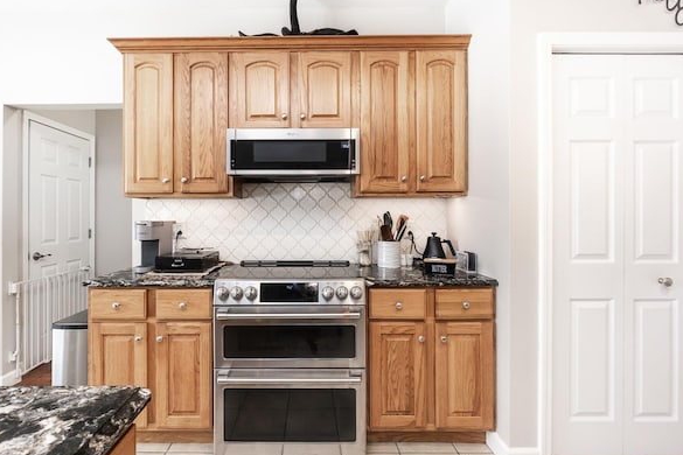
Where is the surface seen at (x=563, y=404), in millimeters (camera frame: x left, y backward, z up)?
(-1156, -2277, -923)

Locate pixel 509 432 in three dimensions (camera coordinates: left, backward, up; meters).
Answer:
(-0.87, -2.25, -1.06)

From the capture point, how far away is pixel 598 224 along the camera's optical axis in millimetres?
2276

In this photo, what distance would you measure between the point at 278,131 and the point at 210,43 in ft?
2.36

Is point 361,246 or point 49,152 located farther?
point 49,152

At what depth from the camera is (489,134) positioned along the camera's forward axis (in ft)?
8.06

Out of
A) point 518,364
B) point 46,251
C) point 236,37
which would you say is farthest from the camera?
point 46,251

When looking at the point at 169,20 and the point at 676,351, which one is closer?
the point at 676,351

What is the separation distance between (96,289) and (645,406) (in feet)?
9.87

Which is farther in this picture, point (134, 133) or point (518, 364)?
point (134, 133)

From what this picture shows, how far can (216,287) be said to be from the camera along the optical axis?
2302mm

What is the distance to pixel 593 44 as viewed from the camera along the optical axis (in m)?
2.22

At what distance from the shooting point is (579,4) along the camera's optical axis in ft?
7.33

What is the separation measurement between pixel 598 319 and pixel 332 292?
1.40 metres

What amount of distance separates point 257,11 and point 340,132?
1.26 metres

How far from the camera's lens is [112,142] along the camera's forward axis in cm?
444

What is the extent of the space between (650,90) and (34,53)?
3972 millimetres

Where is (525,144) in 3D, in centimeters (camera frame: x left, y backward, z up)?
(-95, -224, 43)

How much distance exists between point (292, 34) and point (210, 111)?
752mm

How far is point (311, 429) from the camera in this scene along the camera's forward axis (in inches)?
90.0

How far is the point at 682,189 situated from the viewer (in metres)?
2.28

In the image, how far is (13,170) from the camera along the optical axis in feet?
10.6

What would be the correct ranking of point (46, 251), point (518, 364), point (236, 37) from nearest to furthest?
point (518, 364)
point (236, 37)
point (46, 251)
